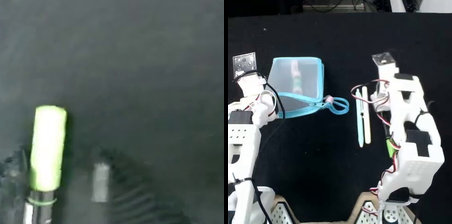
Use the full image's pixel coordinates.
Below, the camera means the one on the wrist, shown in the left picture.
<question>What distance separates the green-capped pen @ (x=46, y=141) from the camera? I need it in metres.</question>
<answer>0.115</answer>
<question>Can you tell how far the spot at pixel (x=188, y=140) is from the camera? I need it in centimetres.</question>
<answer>12.7</answer>
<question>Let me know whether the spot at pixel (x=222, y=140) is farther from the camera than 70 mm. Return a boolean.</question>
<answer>True</answer>
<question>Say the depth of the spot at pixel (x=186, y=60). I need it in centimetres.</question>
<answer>11.9</answer>
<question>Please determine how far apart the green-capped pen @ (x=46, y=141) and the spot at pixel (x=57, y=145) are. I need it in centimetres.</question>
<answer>0.4</answer>
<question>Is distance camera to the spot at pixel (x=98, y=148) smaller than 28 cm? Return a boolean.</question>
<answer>True</answer>
